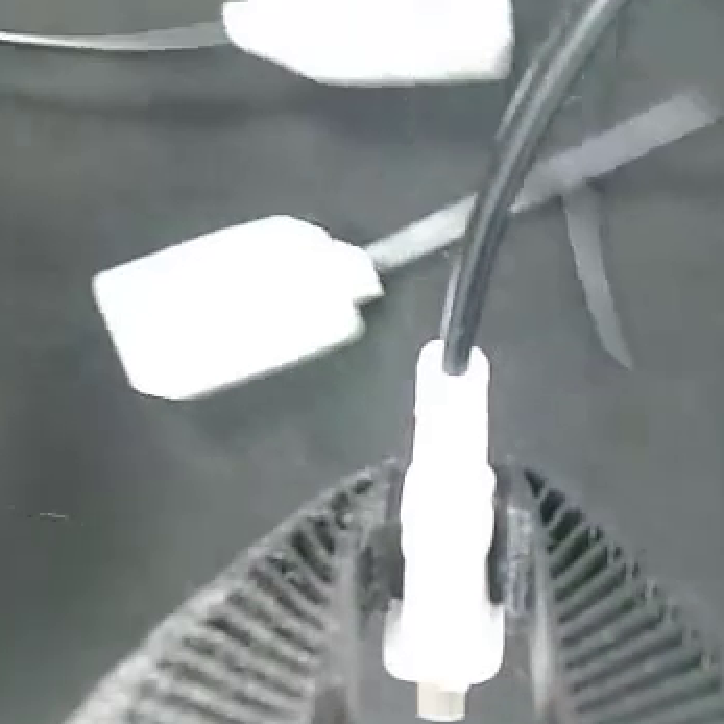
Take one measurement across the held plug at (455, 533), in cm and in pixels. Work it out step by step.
Actual size ≈ 5.0 cm
Opposite edges: (435, 720), (477, 347)
Size in pixels = √((477 - 435)² + (720 - 347)²) = 375 px
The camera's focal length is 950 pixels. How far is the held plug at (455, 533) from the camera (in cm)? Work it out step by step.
Depth = focal length · actual size / size in pixels = 950 · 5.0 / 375 = 12.7 cm
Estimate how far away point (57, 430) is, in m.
0.239
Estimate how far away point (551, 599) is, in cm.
10.2
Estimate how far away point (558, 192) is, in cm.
23.5
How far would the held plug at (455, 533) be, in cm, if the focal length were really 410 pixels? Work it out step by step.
Depth = focal length · actual size / size in pixels = 410 · 5.0 / 375 = 5.5 cm
